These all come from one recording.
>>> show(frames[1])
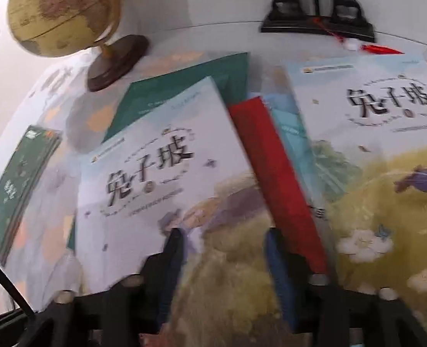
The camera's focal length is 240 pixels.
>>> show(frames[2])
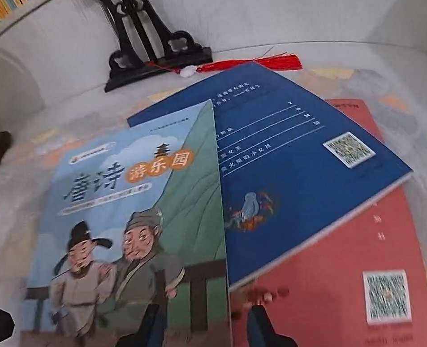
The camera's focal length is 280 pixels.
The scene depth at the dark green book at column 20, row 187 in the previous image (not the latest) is 11 inches.
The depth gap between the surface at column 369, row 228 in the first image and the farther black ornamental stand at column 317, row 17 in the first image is 5 inches.
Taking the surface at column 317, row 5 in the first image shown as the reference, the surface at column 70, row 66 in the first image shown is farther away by 11 inches.
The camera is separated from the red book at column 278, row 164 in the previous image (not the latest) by 6 inches.
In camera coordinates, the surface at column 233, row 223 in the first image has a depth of 5 inches.
